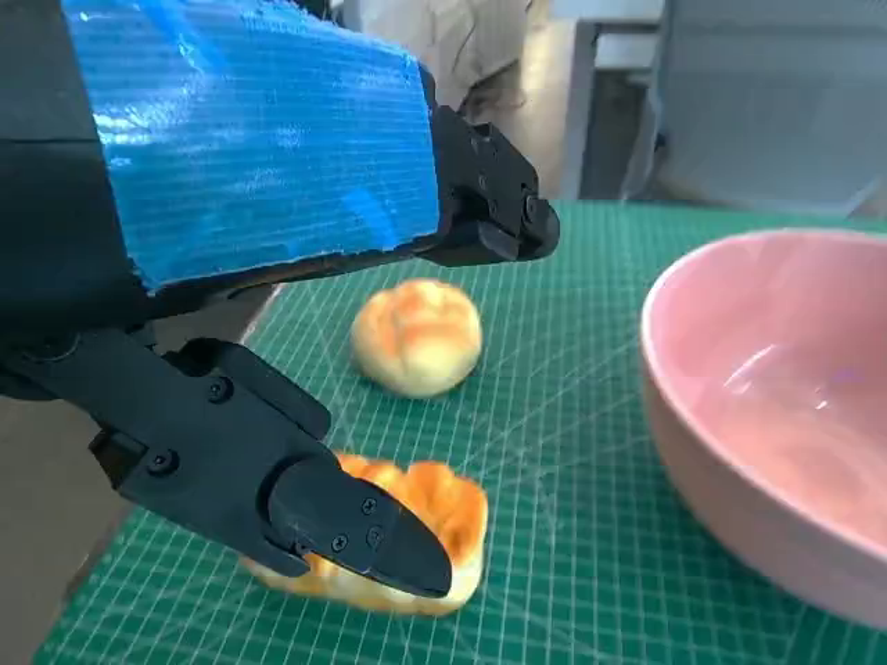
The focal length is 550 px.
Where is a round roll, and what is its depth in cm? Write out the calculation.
Location: (415, 337)
Edges: (351, 338), (481, 338)
Apparent size = 481 − 351 = 130 px
Physical size ≈ 7.8 cm
Distance = focal length × physical size ÷ apparent size = 550 × 7.8 ÷ 130 = 33.0 cm
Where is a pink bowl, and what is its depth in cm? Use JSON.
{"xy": [775, 416], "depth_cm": 28.6}
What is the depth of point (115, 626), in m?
0.23
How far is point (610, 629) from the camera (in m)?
0.23
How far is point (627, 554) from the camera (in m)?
0.25
